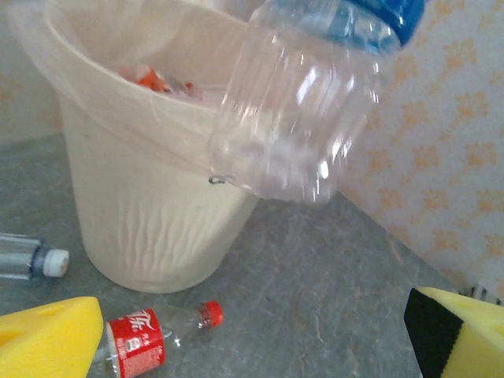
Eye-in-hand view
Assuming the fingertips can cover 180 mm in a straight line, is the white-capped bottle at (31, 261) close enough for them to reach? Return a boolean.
false
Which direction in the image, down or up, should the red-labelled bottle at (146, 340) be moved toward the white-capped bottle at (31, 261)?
up
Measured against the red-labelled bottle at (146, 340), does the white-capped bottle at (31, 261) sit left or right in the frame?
left
